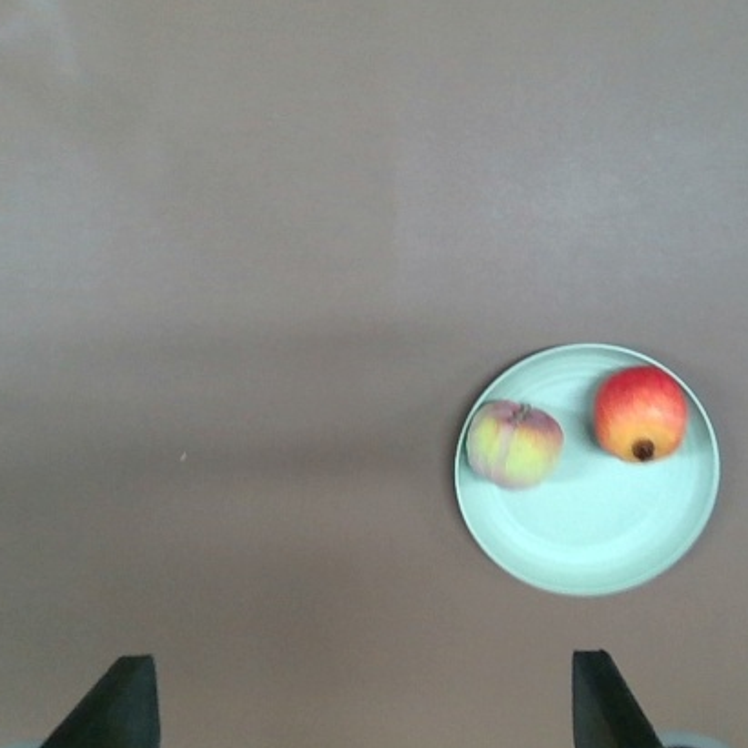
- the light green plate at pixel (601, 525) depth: 642 millimetres
